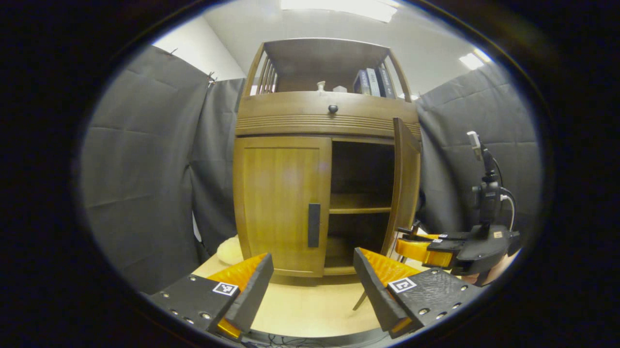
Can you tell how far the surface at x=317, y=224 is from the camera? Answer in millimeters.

roughly 412 mm

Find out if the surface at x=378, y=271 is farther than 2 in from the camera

yes

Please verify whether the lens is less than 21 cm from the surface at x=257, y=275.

yes

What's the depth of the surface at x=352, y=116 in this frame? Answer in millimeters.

roughly 418 mm

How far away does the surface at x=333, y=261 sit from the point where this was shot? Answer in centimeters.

roughly 56.6 cm

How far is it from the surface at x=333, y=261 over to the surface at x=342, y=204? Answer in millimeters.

roughly 302 mm

